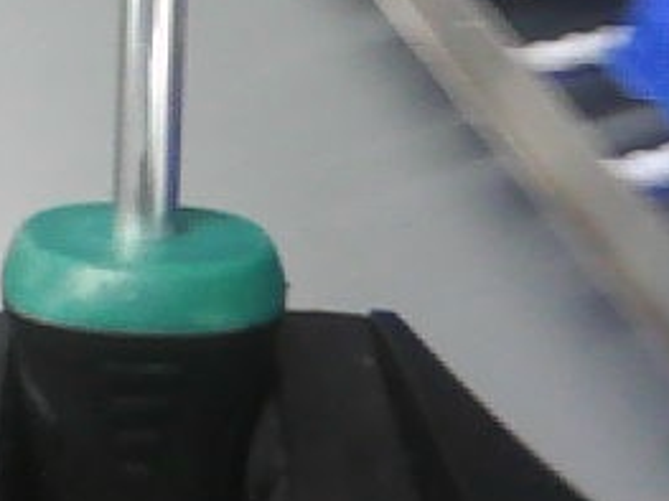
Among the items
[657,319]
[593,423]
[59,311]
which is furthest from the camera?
[593,423]

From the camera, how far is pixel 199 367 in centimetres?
10.6

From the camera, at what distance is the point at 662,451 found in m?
1.33

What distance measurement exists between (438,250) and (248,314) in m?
1.35

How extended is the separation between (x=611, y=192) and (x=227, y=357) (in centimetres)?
97.2

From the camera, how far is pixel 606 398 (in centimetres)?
136.2

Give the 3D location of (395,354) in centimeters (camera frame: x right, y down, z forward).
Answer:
(0.5, 0.9, 11.2)

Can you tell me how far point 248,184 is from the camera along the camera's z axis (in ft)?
4.90

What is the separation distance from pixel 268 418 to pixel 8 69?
5.063 feet

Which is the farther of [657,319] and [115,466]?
[657,319]

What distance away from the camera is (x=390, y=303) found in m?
1.41

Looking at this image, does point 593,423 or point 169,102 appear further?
point 593,423

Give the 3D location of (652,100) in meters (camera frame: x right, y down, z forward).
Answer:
(0.265, -0.129, 1.113)

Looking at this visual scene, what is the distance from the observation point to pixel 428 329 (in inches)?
55.08

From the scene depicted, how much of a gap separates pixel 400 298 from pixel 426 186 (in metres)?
0.15

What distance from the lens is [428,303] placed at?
55.69 inches

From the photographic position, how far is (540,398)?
4.456 ft

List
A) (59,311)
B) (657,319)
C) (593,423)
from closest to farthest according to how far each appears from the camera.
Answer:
(59,311) < (657,319) < (593,423)

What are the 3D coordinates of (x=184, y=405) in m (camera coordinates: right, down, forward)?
(-0.012, 0.013, 0.107)

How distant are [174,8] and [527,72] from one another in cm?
103.5

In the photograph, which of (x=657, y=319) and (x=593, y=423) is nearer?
(x=657, y=319)

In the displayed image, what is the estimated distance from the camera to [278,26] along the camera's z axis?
1.65 meters

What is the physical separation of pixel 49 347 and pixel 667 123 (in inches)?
41.89
